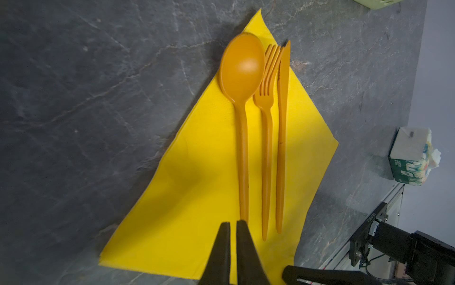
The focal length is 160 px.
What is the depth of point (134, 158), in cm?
10.0
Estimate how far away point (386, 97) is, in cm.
33.4
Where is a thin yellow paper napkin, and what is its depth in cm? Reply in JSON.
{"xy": [161, 240], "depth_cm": 11.2}
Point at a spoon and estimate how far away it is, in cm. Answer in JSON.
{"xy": [242, 66], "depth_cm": 11.6}
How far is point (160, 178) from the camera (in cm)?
10.9
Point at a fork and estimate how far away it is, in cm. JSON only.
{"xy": [263, 97], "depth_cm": 14.1}
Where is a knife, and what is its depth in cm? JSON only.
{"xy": [283, 72], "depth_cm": 15.5}
